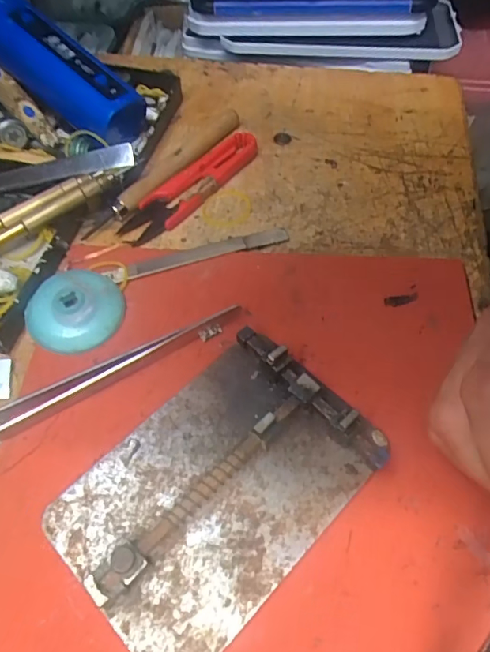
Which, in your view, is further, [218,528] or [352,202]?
[352,202]

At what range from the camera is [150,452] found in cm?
19.5

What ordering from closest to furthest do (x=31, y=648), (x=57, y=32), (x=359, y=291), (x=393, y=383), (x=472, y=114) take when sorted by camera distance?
(x=31, y=648) → (x=393, y=383) → (x=359, y=291) → (x=57, y=32) → (x=472, y=114)

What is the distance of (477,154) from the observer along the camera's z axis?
445mm

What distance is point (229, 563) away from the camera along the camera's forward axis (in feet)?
0.570

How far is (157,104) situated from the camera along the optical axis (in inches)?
12.75

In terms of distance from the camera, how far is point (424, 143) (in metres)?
0.302

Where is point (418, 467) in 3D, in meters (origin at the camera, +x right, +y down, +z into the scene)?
(0.069, 0.056, 0.193)

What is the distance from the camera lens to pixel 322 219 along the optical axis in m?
0.272

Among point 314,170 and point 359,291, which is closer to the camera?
point 359,291

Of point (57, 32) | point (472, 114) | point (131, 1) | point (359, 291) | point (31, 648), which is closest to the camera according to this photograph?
point (31, 648)

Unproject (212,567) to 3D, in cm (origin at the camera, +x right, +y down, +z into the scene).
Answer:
(-1.1, 8.6, 17.3)

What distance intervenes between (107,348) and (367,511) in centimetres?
13.1

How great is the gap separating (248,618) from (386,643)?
0.154ft

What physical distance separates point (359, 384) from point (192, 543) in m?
0.095

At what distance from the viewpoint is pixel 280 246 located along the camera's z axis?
0.261 m

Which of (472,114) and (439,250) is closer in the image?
(439,250)

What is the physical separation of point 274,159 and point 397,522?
215 millimetres

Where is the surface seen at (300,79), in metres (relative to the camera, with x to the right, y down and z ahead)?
(0.039, -0.172, 0.338)

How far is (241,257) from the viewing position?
251mm

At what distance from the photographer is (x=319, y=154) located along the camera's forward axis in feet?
0.978

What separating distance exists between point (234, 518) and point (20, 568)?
7.9 cm

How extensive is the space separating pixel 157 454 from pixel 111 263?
0.338 ft
